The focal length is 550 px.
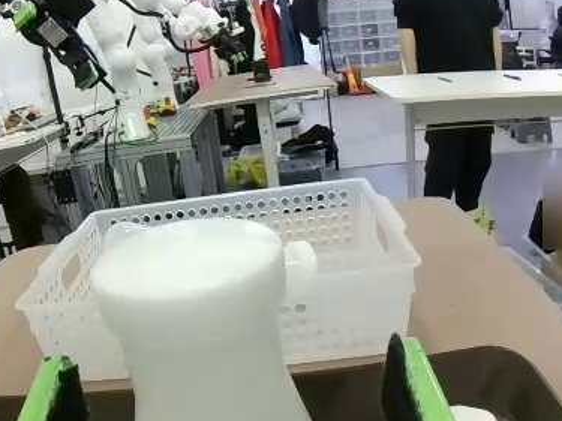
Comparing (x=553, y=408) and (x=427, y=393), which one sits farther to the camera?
(x=553, y=408)

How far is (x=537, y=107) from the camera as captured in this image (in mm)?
1718

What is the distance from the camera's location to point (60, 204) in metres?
2.510

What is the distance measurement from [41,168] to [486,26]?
219.5cm

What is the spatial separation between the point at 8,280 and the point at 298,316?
56.1 centimetres

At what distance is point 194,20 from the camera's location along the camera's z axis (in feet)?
7.649

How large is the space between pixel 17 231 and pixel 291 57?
7.968ft

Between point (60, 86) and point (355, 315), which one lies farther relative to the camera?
point (60, 86)

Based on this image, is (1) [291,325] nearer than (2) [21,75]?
Yes

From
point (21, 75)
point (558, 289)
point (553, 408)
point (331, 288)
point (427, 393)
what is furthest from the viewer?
point (21, 75)

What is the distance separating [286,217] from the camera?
604 millimetres

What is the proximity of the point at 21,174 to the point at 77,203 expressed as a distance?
387 mm

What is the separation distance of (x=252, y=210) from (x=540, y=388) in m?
0.372

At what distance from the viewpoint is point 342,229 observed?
600 millimetres

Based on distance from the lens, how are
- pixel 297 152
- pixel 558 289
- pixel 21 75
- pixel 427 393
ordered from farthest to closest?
1. pixel 297 152
2. pixel 21 75
3. pixel 558 289
4. pixel 427 393

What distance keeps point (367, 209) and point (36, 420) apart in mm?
498

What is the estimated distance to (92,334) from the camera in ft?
1.406

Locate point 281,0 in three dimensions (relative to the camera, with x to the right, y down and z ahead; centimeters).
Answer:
(2.9, -159.3, 396.5)

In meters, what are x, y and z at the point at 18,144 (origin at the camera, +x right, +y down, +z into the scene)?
(-1.134, -0.300, 2.185)

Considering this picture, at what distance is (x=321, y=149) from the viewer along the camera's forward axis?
13.227 feet

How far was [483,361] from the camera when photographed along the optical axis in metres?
0.356

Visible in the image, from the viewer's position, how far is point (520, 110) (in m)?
1.730

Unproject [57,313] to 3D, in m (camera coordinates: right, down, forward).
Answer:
(-0.185, 0.086, 0.424)
